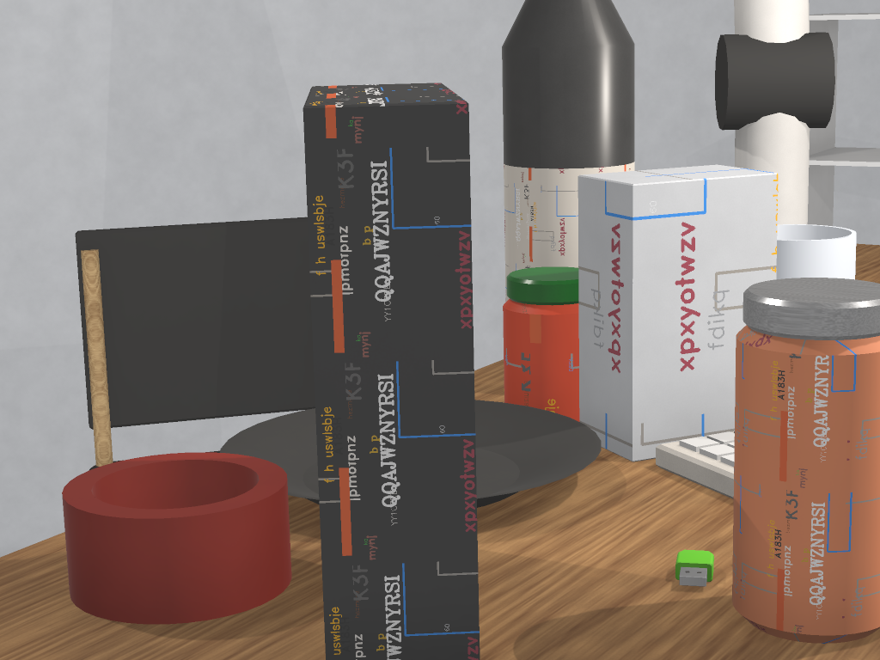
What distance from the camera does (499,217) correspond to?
368.3cm

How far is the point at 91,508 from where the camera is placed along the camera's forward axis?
686 millimetres

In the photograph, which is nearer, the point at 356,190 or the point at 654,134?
the point at 356,190

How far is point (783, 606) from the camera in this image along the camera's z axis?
25.13 inches

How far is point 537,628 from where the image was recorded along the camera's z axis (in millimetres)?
665

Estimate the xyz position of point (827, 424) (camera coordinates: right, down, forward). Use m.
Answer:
(0.153, 0.037, 0.617)

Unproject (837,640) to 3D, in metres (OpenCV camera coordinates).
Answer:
(0.162, 0.127, 0.640)

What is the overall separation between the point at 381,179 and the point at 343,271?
0.122ft

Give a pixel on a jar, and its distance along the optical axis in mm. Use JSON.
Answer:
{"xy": [808, 460], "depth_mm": 622}

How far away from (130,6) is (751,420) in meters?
2.933

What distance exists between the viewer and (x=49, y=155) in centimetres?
337.6

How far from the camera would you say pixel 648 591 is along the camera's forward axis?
2.307 ft

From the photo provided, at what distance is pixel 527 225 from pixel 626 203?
0.535 feet

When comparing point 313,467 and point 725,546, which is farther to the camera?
point 313,467

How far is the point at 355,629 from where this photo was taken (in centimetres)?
61.4

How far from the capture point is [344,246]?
583 mm

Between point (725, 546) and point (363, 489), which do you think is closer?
point (363, 489)

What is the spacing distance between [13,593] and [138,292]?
187.3 cm
